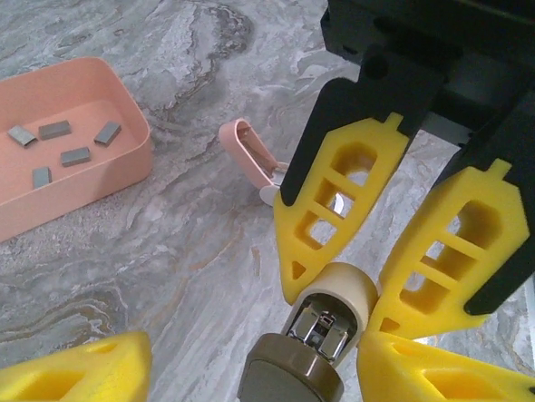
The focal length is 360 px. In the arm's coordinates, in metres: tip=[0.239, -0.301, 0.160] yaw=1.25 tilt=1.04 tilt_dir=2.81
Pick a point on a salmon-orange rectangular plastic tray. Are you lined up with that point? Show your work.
Salmon-orange rectangular plastic tray: pixel (0, 206)
Going straight down, the gripper lands at: (254, 355)
Offset right in the picture ≈ -0.166 m
Offset up in the picture ≈ 0.113 m
Picture right, in the arm's axes = (cos(yaw), sin(yaw)) = (cos(1.25), sin(1.25)) = (0.315, 0.949)
Picture up, in the arm's axes = (-sin(yaw), cos(yaw)) = (-0.949, 0.315)
Move = offset right · picture right + offset up · picture up = -0.166 · (0.315, 0.949) + 0.113 · (-0.949, 0.315) = (-0.160, -0.122) m
New position = tip + move = (0.239, -0.301) + (-0.160, -0.122) = (0.079, -0.423) m
Distance to move = √((-0.160)² + (-0.122)²) = 0.201 m
Lined up (within 0.02 m)? 0.201 ≥ 0.02, so no
